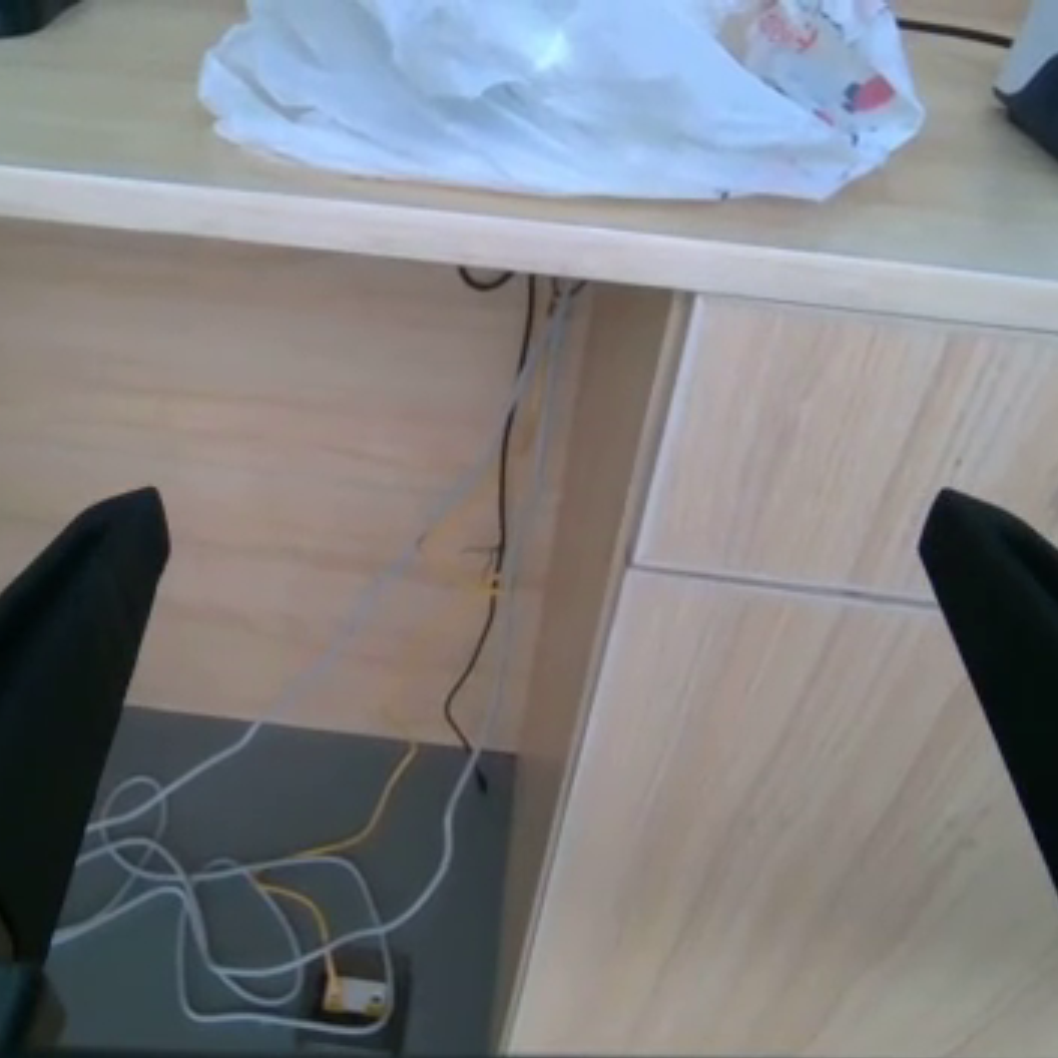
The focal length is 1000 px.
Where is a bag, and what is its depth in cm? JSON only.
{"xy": [650, 100], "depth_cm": 27.9}
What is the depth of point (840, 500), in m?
0.374
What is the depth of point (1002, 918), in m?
0.540
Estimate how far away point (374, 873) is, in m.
1.153
